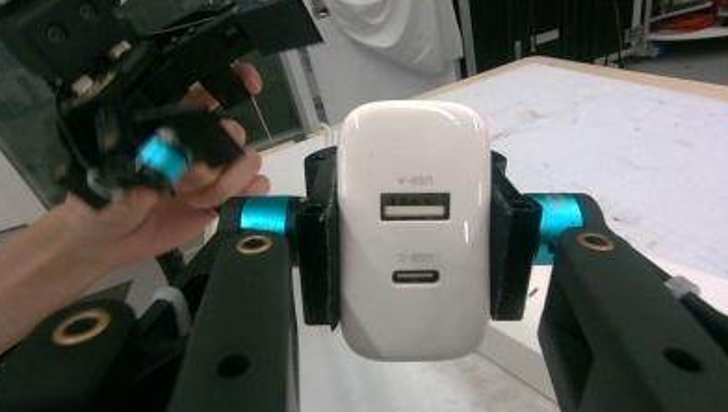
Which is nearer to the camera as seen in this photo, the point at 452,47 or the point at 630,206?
the point at 630,206

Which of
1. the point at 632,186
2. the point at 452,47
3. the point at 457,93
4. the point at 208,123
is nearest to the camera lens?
the point at 208,123

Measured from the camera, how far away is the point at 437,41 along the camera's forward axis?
1680 millimetres

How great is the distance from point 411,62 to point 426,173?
177.5 cm

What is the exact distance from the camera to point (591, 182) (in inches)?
12.70

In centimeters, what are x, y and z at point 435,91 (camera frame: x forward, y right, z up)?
(63.9, 11.4, 18.2)

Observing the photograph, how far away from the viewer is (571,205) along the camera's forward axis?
0.295ft

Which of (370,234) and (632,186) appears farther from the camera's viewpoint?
(632,186)

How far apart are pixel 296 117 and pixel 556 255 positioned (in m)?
1.955

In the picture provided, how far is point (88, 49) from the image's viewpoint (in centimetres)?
19.1

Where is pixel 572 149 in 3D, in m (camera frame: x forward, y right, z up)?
(0.372, 0.195, 0.053)

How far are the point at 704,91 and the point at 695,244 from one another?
0.919 feet

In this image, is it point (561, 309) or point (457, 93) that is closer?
point (561, 309)

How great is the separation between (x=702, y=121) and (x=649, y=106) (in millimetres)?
56

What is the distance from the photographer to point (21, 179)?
1904 millimetres

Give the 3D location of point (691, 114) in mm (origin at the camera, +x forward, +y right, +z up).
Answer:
(372, 309, 87)

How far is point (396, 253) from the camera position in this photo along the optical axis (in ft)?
0.295

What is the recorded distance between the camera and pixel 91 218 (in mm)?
218

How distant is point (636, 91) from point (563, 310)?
1.571ft

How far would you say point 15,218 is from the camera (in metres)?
1.927

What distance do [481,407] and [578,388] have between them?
14.4 cm

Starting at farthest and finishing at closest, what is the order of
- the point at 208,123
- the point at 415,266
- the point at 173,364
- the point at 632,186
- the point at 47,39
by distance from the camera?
the point at 632,186, the point at 47,39, the point at 208,123, the point at 415,266, the point at 173,364

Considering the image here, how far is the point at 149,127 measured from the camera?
13.9 cm
